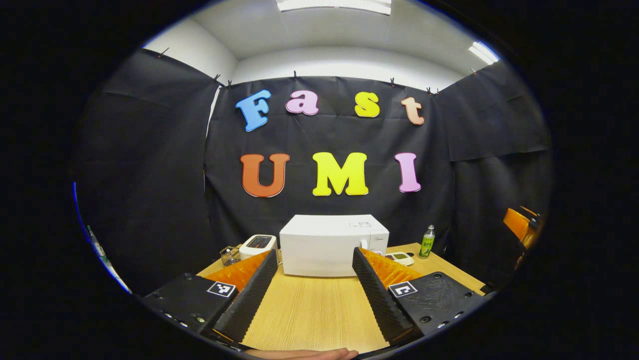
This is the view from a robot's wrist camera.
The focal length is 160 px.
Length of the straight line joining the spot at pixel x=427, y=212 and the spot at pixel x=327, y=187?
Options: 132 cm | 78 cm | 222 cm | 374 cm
78 cm
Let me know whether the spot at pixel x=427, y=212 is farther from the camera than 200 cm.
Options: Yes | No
No
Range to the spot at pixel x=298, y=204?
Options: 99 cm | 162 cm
99 cm
